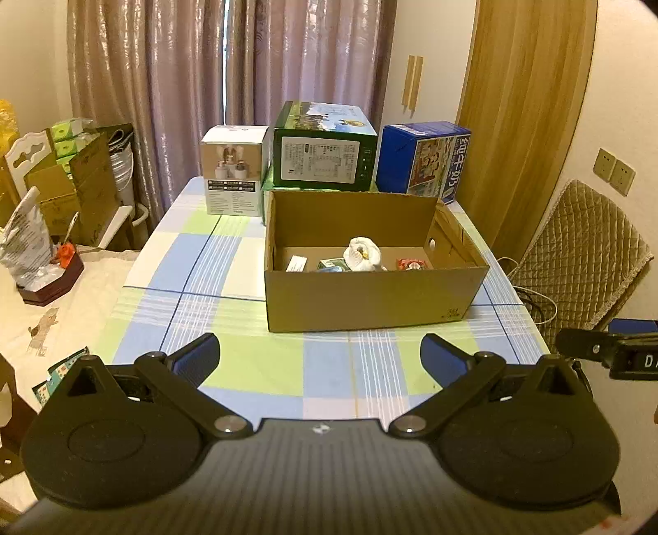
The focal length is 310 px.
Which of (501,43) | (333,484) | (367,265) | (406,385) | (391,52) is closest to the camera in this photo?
(333,484)

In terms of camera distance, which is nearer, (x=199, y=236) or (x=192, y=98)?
(x=199, y=236)

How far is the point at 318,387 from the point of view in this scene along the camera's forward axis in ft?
1.291

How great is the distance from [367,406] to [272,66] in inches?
59.14

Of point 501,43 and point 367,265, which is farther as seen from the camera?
point 501,43

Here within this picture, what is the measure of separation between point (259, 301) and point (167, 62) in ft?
4.745

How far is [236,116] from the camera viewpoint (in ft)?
4.630

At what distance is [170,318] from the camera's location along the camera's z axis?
0.455 meters

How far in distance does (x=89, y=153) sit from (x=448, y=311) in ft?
4.466

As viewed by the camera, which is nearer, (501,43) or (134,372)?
(134,372)

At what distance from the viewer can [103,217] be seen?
1110 millimetres

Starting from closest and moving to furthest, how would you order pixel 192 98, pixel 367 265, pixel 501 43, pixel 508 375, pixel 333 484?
1. pixel 333 484
2. pixel 508 375
3. pixel 367 265
4. pixel 501 43
5. pixel 192 98

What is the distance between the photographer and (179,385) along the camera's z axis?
7.4 cm

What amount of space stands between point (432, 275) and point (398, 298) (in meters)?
0.060

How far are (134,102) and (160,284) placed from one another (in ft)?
4.440

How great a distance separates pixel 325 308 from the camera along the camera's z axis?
1.408 feet

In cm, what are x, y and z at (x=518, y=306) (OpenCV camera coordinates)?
(41.1, 9.5, 53.8)

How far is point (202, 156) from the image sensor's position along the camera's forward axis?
0.595m

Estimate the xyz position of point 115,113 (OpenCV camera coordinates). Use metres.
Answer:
(-1.200, -0.858, 1.339)

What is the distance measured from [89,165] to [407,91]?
1320 millimetres

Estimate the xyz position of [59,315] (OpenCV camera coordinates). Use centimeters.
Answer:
(-83.5, 17.2, 70.1)

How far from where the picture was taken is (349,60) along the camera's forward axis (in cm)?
131.8

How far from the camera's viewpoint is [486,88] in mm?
670
